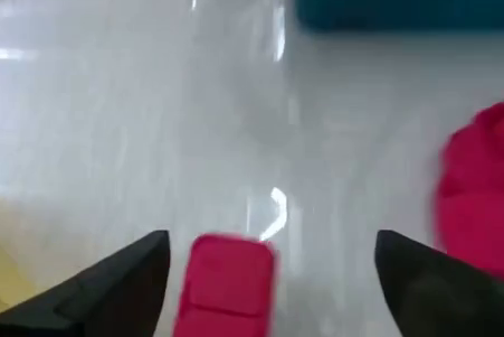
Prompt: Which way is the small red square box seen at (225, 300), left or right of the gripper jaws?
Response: left

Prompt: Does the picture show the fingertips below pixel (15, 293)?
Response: no

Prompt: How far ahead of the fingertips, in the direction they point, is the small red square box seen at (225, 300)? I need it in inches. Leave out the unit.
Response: 2.2

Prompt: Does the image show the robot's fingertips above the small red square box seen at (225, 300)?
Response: yes

